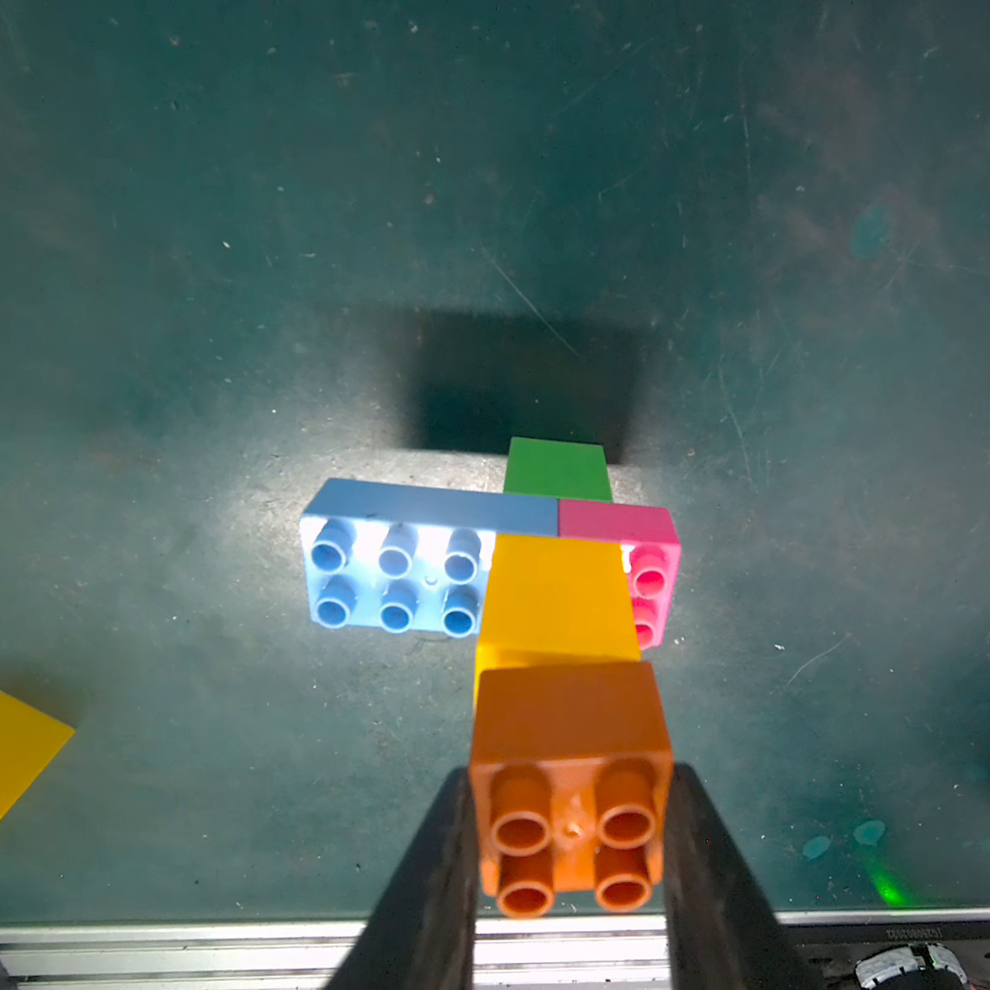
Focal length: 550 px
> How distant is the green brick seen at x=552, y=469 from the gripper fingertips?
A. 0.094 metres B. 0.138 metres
A. 0.094 metres
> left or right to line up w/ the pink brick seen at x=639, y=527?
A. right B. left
A. right
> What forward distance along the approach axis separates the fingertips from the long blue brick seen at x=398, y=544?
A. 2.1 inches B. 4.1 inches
A. 2.1 inches
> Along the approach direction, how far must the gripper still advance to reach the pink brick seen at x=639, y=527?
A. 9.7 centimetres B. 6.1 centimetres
B. 6.1 centimetres
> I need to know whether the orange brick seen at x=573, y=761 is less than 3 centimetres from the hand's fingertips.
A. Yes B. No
A. Yes
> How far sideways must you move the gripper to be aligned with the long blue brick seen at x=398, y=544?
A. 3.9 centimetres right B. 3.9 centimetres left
B. 3.9 centimetres left
